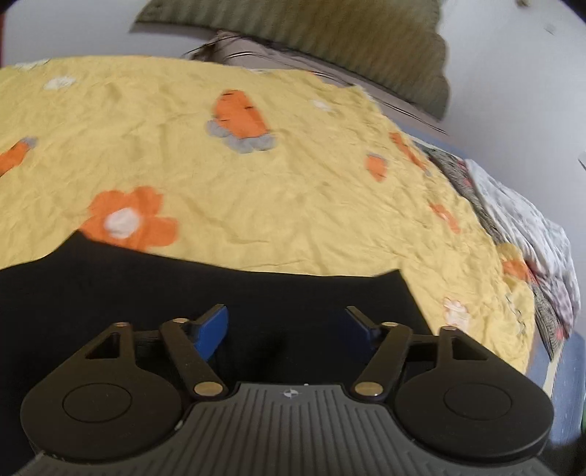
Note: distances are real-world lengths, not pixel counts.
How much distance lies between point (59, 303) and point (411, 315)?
344 millimetres

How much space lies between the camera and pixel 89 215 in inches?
7.87

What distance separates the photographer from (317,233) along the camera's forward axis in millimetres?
311

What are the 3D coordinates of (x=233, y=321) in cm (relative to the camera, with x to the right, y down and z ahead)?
(-4.5, 5.8, 20.9)

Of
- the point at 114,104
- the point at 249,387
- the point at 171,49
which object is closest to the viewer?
the point at 249,387

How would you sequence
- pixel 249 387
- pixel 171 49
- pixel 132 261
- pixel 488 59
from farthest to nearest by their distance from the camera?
pixel 488 59 > pixel 171 49 > pixel 132 261 > pixel 249 387

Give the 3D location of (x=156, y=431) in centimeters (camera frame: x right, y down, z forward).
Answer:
(-2.9, 3.9, 4.4)

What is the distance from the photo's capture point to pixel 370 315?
27.1cm

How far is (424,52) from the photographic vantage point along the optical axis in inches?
51.94

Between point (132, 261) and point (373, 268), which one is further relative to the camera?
point (373, 268)

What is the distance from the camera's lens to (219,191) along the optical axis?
28.6 centimetres

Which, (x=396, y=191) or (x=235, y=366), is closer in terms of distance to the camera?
(x=235, y=366)

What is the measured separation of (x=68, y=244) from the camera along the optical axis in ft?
0.526

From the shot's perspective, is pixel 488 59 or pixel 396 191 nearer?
pixel 396 191

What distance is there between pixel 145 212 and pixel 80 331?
125 mm

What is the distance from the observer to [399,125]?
102.7cm

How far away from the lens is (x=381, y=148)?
1.855ft

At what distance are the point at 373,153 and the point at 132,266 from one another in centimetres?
48.9

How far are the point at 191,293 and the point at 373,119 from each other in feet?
2.534

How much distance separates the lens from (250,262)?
25.1cm

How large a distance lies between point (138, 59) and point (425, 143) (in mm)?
1106

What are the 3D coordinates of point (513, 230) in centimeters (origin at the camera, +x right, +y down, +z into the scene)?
(81.9, -6.3, 76.4)

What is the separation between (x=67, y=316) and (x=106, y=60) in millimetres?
562
